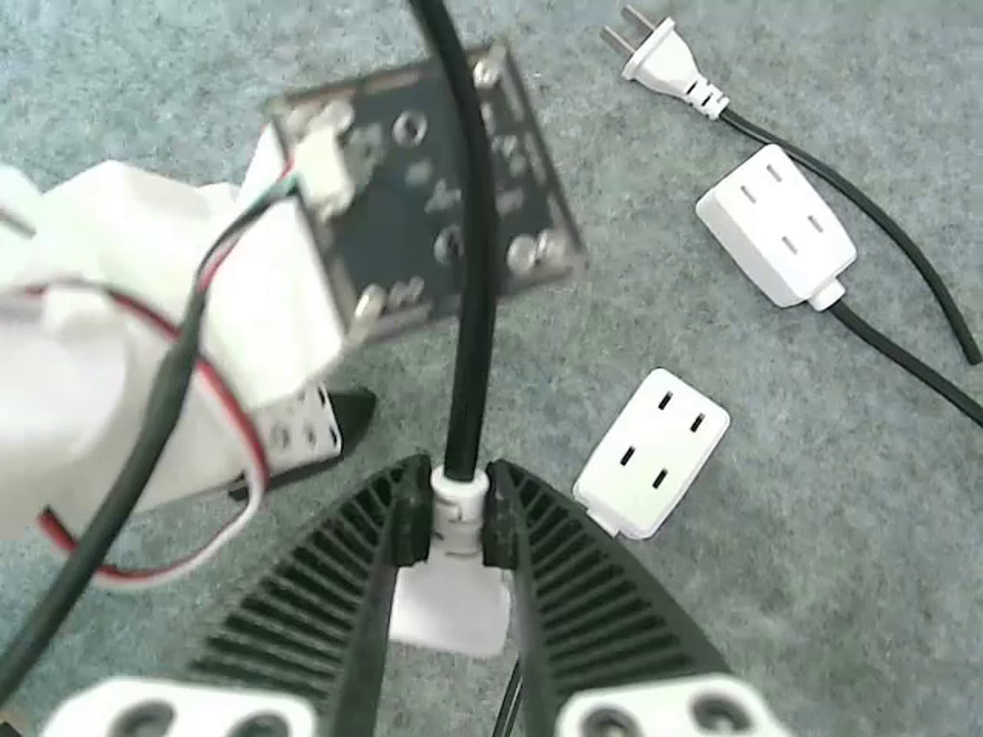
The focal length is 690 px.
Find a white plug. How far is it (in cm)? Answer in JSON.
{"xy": [667, 430], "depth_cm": 21.7}
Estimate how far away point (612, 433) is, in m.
0.22
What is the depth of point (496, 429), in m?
0.24
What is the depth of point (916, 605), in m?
0.23
